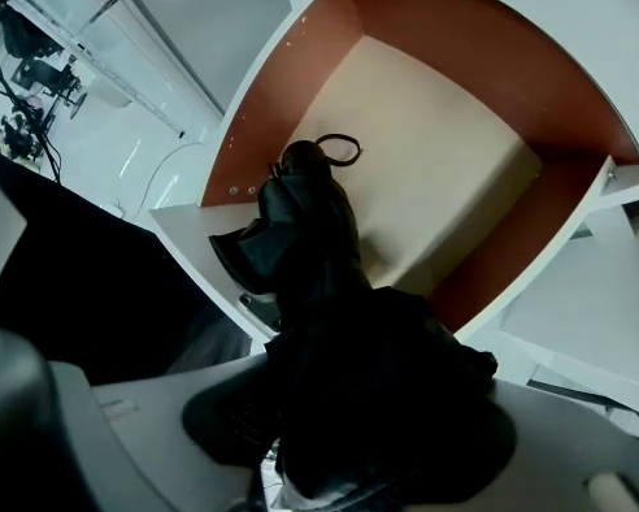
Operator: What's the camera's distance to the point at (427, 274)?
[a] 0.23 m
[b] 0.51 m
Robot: a
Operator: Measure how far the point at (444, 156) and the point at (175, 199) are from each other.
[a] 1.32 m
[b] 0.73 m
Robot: b
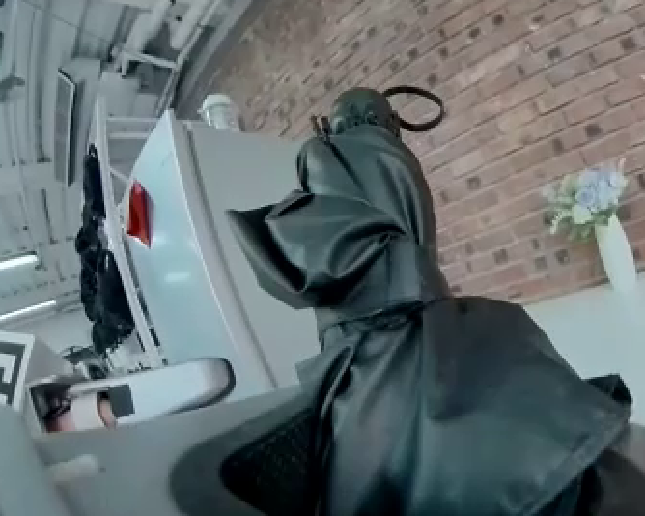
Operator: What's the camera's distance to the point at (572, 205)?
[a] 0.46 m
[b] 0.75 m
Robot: a
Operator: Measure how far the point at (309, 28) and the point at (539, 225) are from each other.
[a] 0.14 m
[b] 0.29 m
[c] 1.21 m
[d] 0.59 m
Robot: c
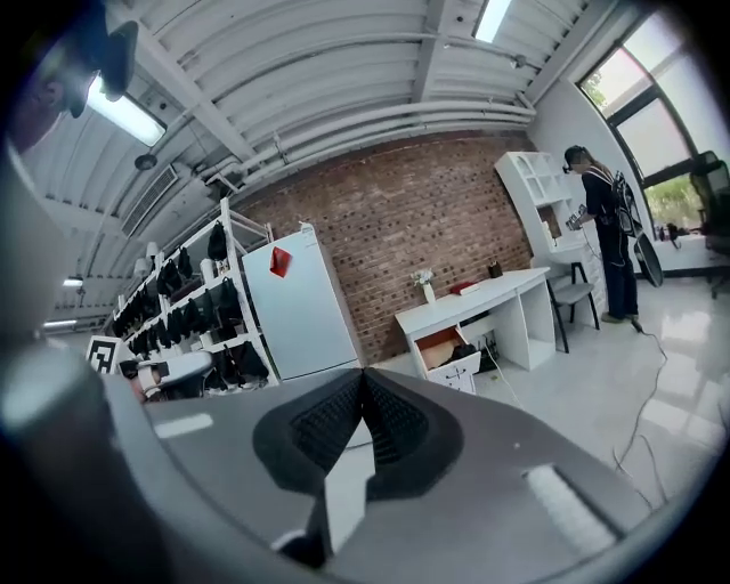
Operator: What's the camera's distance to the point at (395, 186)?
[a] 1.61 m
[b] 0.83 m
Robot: a
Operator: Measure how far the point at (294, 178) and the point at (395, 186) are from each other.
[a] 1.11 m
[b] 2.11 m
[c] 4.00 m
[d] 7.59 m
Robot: a
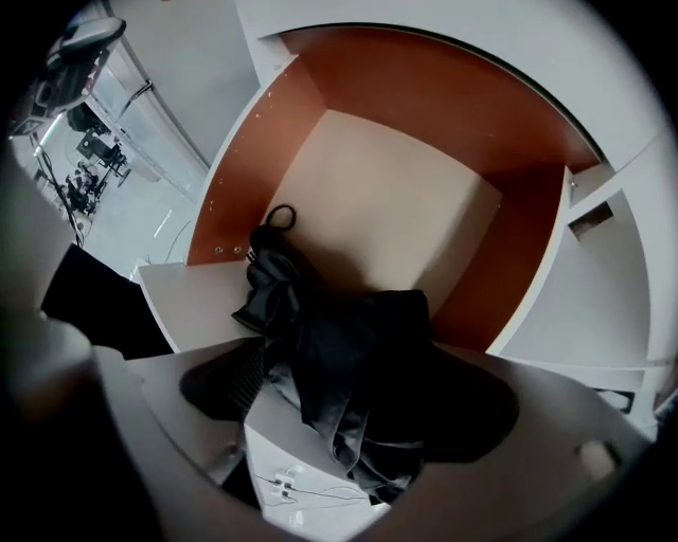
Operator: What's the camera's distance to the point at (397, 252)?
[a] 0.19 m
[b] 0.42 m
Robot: a
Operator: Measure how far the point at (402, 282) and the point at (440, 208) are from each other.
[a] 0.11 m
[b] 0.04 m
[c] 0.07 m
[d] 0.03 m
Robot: a
